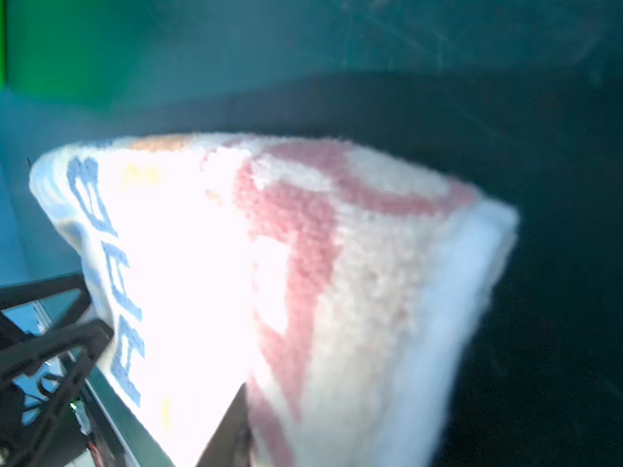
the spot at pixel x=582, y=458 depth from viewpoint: 65 millimeters
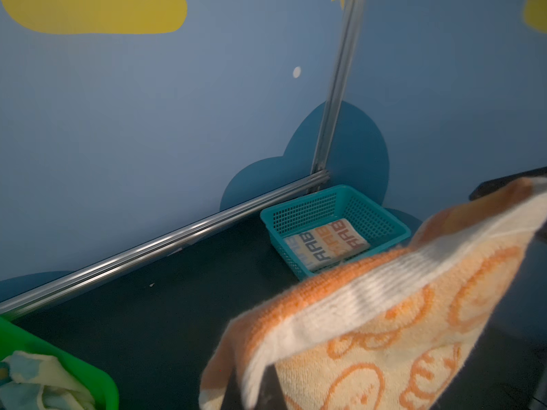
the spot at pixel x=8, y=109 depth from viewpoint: 308 millimeters
